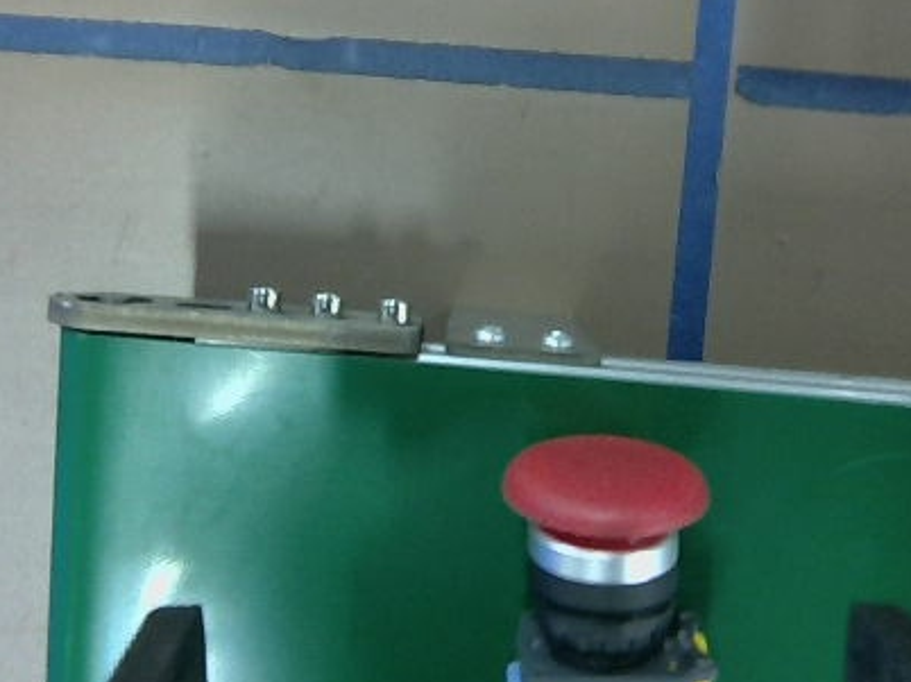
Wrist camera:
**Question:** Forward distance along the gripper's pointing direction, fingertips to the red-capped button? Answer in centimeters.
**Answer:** 6.1 cm

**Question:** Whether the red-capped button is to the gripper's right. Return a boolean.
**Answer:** True

